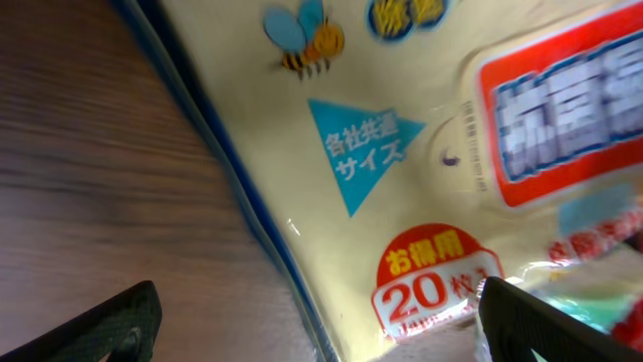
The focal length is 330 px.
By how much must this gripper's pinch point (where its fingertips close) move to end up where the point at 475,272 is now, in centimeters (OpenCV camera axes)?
(5.2, -0.4, 1.3)

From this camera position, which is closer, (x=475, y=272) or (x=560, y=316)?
(x=560, y=316)

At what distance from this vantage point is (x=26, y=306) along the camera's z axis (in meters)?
0.110

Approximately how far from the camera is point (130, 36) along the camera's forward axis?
0.087 meters

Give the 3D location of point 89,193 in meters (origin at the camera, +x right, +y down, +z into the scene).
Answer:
(-0.072, 0.004, 0.101)

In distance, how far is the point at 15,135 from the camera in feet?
0.297

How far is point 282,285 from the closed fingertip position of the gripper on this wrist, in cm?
3.9

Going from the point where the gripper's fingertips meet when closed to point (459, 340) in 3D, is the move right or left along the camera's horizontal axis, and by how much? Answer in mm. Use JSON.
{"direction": "right", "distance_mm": 73}

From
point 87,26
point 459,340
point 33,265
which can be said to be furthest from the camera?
point 459,340

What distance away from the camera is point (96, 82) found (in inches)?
3.54

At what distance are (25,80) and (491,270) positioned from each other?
0.490 ft

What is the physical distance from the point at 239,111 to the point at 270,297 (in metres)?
0.076

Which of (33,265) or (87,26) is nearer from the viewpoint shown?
(87,26)

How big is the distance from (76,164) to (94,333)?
5.3 cm

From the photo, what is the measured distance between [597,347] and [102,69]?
12.9 centimetres

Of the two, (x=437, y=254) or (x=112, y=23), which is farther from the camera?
(x=437, y=254)

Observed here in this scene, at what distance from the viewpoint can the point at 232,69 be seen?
3.62 inches

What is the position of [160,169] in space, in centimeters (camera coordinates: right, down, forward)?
(-5.1, -0.4, 10.3)

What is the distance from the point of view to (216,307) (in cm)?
12.7

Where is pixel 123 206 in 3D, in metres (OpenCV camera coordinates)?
(-0.064, 0.008, 0.104)

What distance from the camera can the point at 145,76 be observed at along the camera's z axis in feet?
0.301

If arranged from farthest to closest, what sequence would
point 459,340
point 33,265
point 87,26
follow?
point 459,340 > point 33,265 > point 87,26

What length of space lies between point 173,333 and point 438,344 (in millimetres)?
127

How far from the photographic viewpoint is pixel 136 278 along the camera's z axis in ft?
0.378

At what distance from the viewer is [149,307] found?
91 mm

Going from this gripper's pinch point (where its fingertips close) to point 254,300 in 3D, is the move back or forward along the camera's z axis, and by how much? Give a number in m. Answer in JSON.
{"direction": "forward", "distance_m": 0.035}
